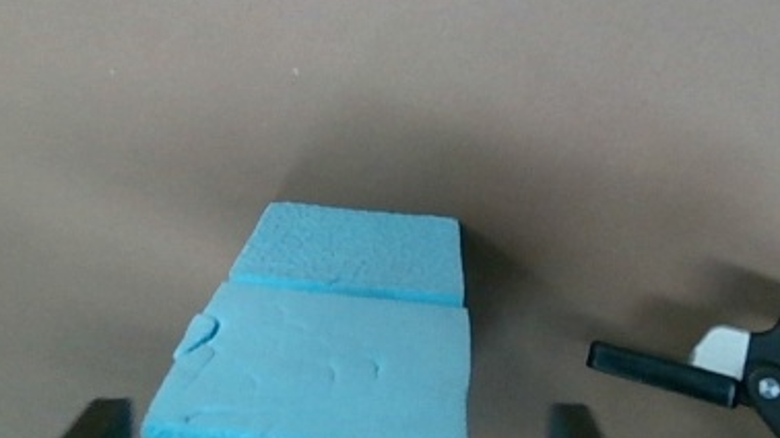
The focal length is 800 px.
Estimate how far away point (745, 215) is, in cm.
24.7
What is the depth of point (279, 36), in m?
0.24
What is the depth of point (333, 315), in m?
0.18
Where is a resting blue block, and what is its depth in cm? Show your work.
Pixel: (306, 246)
Edges: (251, 240), (461, 262)
Apparent size = √((461 − 251)² + (262 − 240)²) = 211 px
Actual size ≈ 5.7 cm
Distance from the camera = focal length × actual size ÷ apparent size = 800 × 5.7 ÷ 211 = 21.6 cm
